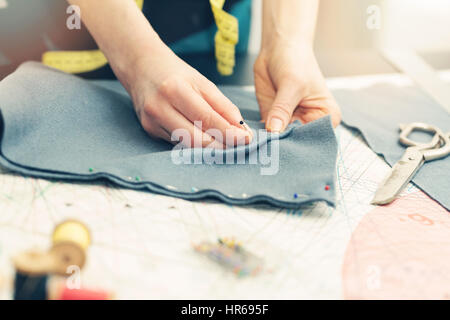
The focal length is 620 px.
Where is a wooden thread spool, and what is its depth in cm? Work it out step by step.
Location: (72, 234)
Edge pixels: (54, 230), (90, 237)
Span in the image = sqrt((90 - 54)^2 + (237 - 230)^2) = 37 px
Physical span: about 3.0 cm
Depth = focal length * physical span / span in the image = 620 * 3.0 / 37 = 50.3 cm
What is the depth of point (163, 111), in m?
0.685
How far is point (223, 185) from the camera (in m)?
0.630
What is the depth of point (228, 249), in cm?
56.0
